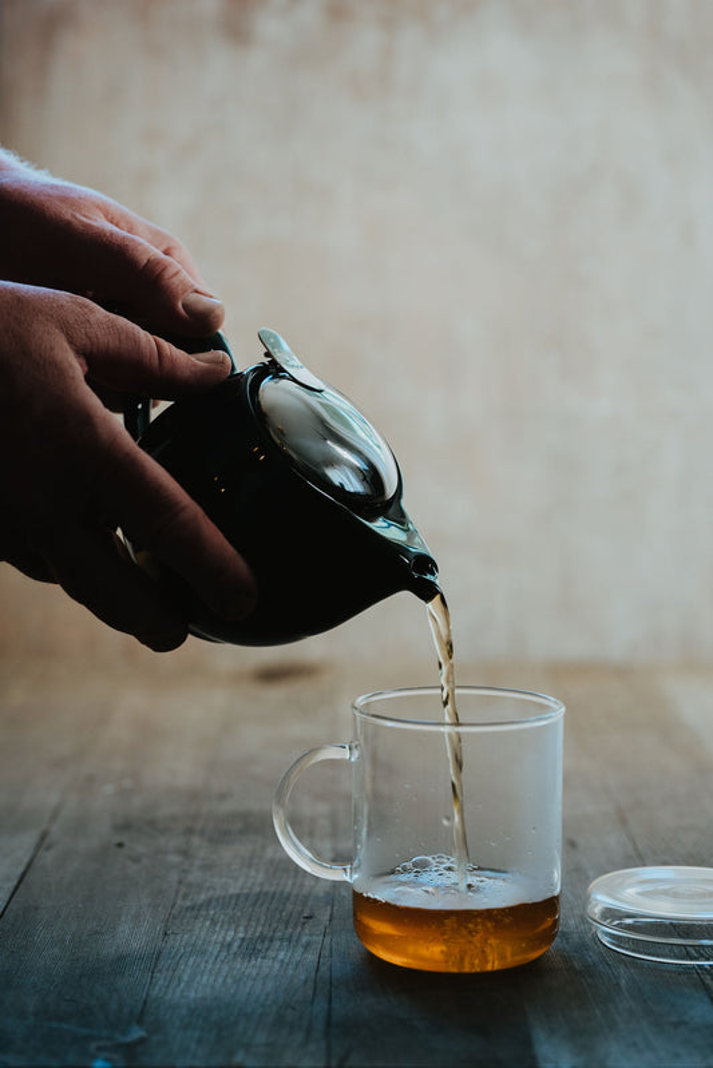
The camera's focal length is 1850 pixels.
[INFO] line length the pouring stream of tea @ x=450, y=713 to the glass mug rim @ x=464, y=725: 3.7 centimeters.
[INFO] the teapot lid @ x=324, y=433 span: 8.4 centimeters.
[INFO] object length the glass mug rim: 8.3 centimeters.
[INFO] the amber tea @ x=452, y=918 span: 7.7 centimeters.
[INFO] longest extent of the pouring stream of tea @ x=450, y=713: 11.9 centimeters.
